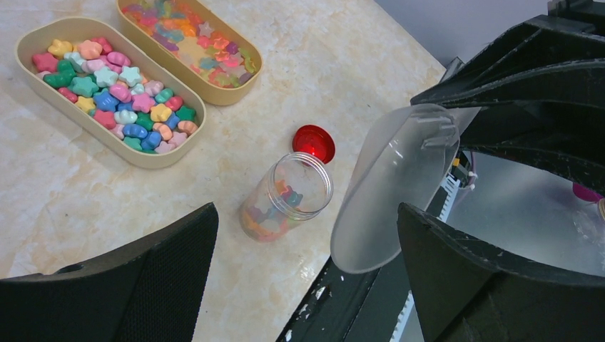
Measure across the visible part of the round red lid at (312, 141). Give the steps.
Physical span ≈ 6.4 cm
Edges: (294, 134), (335, 150)
Span in pixels = √((335 - 294)² + (150 - 134)²) = 44 px
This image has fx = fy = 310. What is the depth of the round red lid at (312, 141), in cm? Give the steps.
Depth = focal length × physical span / span in pixels = 310 × 6.4 / 44 = 45.1 cm
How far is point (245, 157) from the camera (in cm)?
40.4
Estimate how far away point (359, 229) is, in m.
0.158
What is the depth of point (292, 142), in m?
0.443
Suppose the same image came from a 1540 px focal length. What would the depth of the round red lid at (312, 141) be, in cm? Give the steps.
Depth = focal length × physical span / span in pixels = 1540 × 6.4 / 44 = 224.0 cm
